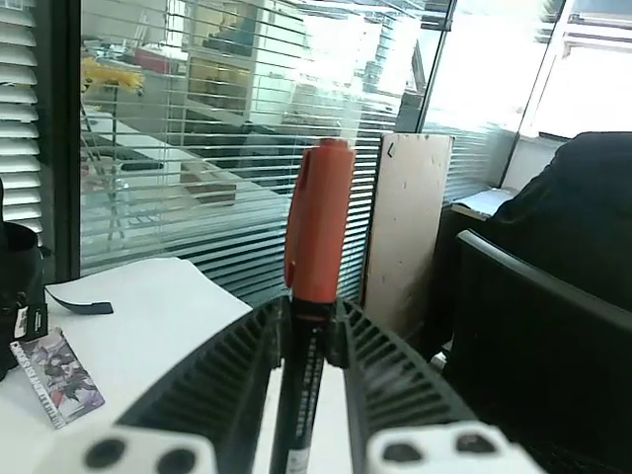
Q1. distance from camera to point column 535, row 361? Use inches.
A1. 24.2 inches

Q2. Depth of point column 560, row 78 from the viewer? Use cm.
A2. 166.6 centimetres

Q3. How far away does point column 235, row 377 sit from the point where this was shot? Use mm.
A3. 96 millimetres

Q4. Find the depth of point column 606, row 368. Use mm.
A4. 538 millimetres

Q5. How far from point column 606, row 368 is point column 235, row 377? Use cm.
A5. 58.3 centimetres

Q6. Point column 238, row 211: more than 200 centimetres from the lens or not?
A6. no

